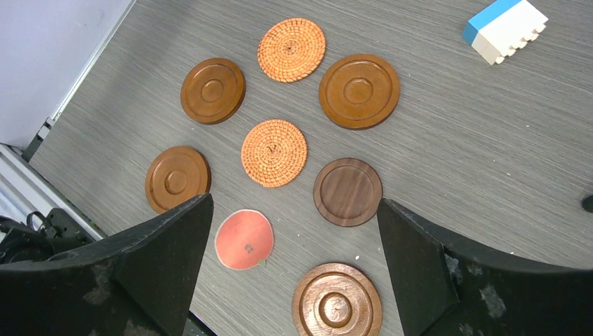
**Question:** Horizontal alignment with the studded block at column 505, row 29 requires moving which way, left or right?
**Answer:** right

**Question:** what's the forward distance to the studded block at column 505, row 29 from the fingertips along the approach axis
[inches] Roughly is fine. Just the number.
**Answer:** 11

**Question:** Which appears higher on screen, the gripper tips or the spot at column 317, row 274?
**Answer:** the gripper tips

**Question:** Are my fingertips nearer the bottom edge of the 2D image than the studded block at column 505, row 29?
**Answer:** yes

